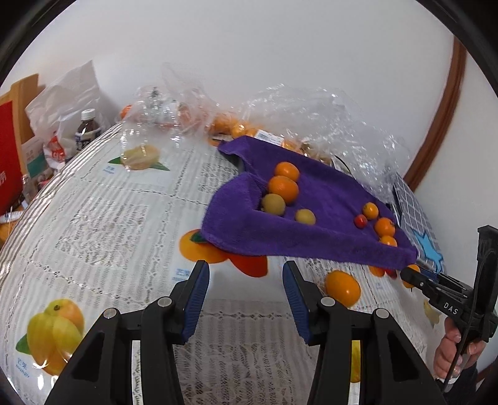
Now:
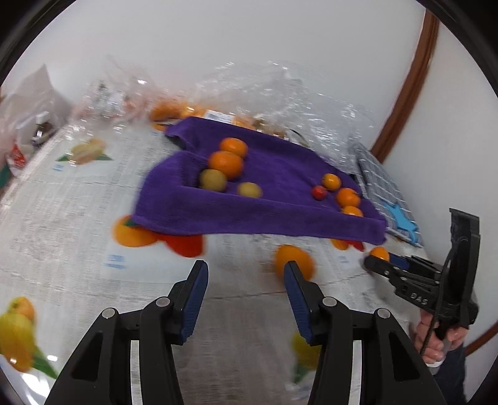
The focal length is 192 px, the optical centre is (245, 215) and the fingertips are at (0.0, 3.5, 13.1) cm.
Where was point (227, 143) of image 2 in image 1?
[282, 167]
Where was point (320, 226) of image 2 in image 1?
[362, 254]
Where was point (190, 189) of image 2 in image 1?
[259, 213]
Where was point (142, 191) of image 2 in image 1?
[209, 209]
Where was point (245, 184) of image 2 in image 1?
[301, 210]
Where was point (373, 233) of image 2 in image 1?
[404, 262]
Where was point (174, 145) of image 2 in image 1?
[228, 163]
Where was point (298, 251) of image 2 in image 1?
[344, 277]
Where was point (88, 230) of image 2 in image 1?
[148, 240]
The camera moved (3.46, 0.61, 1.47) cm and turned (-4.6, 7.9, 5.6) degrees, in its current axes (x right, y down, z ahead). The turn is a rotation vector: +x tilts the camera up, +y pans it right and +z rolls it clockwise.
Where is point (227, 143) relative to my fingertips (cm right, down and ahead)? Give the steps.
Same point in image 1: (282, 167)
Lens distortion: too large to triangulate
Estimated depth ~ 26.5 cm
Right of the camera ~ -2.6 cm
Down from the camera ~ -10.6 cm
From the fingertips = (right, down, depth) - fingertips = (-2.6, -10.6, 26.5) - (0.0, 3.5, 13.1) = (-2.6, -14.1, 13.4) cm
Between the fingers? no
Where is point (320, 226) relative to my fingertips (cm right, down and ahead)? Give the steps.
Same point in image 1: (362, 254)
Lens distortion: too large to triangulate
Estimated depth ~ 21.4 cm
Right of the camera ~ 8.8 cm
Down from the camera ~ 1.3 cm
From the fingertips = (right, down, depth) - fingertips = (8.8, 1.3, 21.4) - (0.0, 3.5, 13.1) = (8.8, -2.2, 8.3) cm
Between the fingers? no
